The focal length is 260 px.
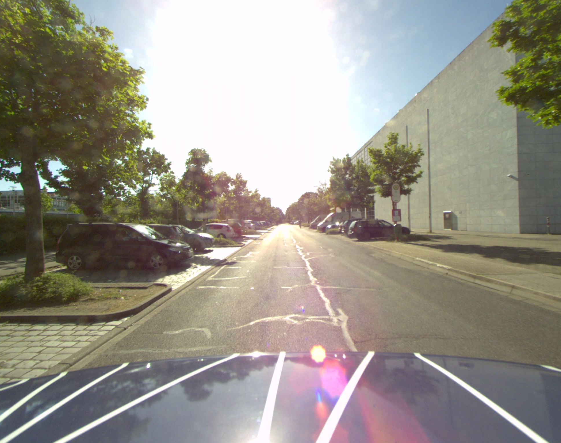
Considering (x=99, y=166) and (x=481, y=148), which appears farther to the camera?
(x=481, y=148)

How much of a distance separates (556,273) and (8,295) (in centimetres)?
1220

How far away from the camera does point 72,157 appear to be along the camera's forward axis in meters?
6.97

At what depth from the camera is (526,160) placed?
17.1m

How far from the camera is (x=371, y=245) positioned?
14670mm

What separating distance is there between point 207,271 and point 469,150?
23559 millimetres

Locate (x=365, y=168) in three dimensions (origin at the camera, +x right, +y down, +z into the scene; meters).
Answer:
(9.24, -5.75, 28.28)

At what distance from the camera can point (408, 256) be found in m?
10.2

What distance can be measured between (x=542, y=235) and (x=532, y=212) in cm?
157

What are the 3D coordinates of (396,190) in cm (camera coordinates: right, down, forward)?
(694, -182, 1549)

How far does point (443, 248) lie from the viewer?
12.4 metres

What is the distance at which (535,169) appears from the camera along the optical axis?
1715cm

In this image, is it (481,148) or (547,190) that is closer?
(547,190)

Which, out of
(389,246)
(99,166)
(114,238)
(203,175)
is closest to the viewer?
(99,166)

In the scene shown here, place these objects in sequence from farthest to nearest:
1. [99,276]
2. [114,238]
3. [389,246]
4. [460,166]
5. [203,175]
[460,166]
[203,175]
[389,246]
[114,238]
[99,276]

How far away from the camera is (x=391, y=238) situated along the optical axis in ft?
54.6

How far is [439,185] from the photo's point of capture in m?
26.0

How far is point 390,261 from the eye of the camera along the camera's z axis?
10.3 metres

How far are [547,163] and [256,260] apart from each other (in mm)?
20399

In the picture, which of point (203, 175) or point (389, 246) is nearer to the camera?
point (389, 246)

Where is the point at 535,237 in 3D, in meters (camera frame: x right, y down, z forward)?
(15.11, 0.94, 15.31)

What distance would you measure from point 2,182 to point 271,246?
14.0 m

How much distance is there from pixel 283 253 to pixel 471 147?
63.3 ft
